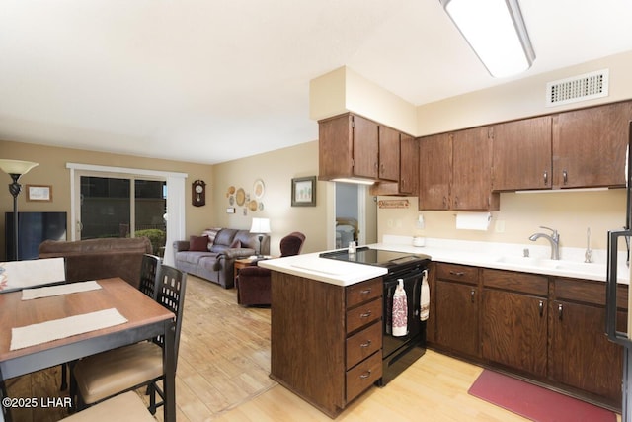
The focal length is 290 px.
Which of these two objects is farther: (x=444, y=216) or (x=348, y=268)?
(x=444, y=216)

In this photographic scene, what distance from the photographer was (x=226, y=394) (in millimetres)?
2049

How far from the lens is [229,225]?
263 inches

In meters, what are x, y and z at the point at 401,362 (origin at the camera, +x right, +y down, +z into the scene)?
(0.72, 1.26, 2.39)

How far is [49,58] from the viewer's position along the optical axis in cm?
217

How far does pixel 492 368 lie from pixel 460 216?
4.44 feet

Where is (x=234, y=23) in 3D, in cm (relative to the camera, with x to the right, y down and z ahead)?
(-50, -115, 175)

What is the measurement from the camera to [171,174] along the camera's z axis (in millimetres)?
6426

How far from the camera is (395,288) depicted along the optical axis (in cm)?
219

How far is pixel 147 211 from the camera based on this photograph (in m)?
6.36

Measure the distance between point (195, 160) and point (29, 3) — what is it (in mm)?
5166

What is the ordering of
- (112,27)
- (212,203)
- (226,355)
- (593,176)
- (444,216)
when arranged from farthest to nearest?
(212,203), (444,216), (226,355), (593,176), (112,27)

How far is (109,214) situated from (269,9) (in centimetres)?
601

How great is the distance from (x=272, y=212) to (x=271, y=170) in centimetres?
83

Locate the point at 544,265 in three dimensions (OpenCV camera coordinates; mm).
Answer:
(1947, 462, 2434)

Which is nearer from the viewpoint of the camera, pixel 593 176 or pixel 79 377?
pixel 79 377

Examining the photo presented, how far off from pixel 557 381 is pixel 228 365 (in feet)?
8.21

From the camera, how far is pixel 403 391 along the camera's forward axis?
6.79 feet

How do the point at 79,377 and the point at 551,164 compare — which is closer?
the point at 79,377

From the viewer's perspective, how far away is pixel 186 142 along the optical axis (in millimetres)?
4852

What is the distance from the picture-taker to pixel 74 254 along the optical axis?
261 cm

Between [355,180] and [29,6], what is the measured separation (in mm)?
2345

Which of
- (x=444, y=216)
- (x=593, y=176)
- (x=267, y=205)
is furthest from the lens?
(x=267, y=205)
